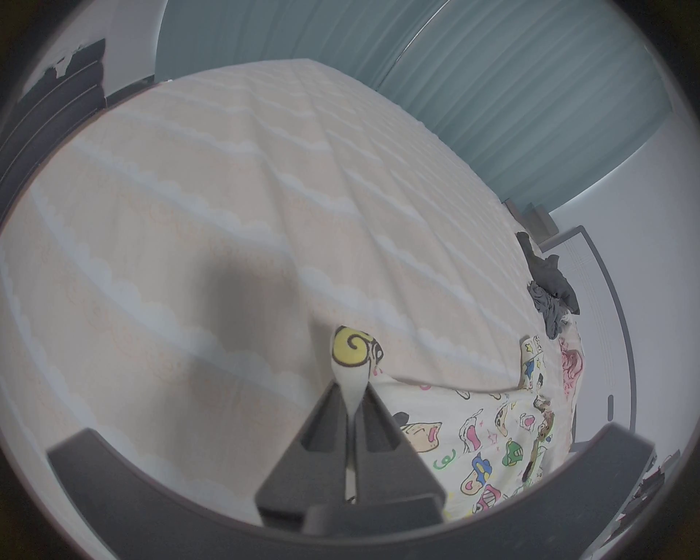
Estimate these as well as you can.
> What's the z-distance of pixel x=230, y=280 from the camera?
Roughly 105 millimeters.
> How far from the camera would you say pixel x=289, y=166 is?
Roughly 163 millimeters.
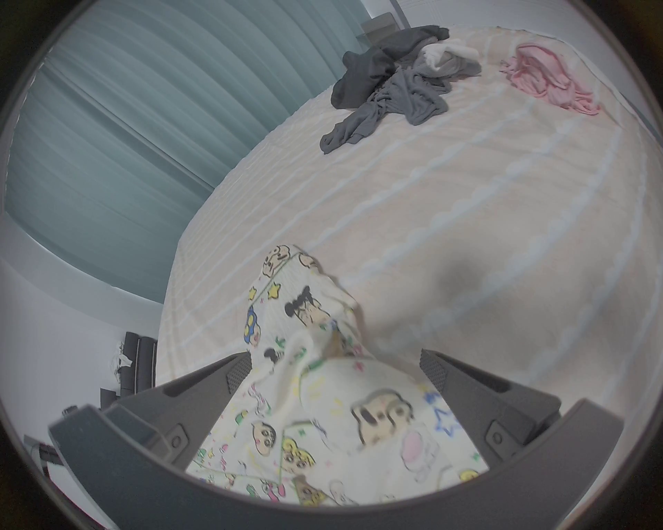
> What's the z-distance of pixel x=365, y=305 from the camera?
Roughly 168 millimeters.
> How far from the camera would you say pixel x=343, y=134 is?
Roughly 310 millimeters.
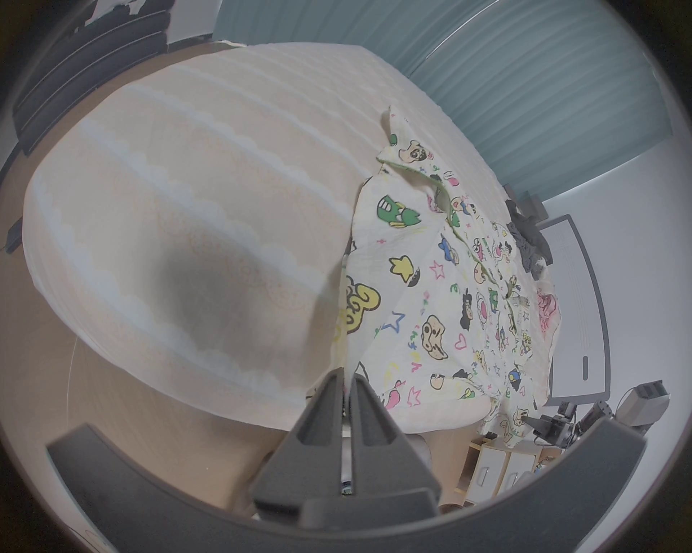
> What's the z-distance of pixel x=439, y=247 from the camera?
Roughly 216 millimeters.
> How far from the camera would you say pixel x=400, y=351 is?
Roughly 149 millimeters.
